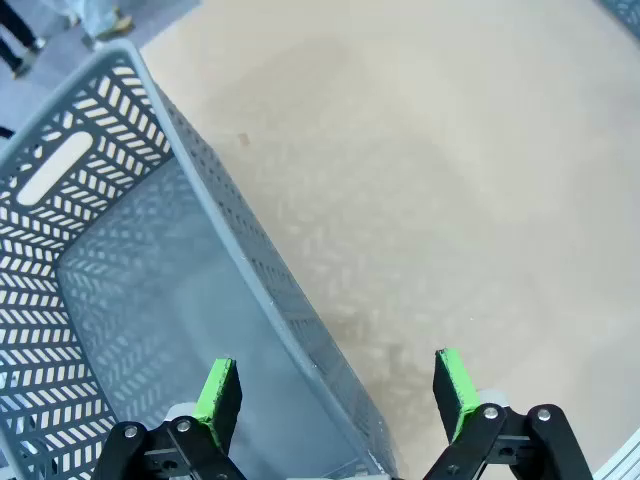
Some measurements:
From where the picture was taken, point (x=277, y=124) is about 11.1 inches away.
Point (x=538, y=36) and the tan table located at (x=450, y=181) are 7.3 inches apart.
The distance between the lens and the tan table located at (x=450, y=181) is 9.9 inches.
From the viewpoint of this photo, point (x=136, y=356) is 10.4 inches away.
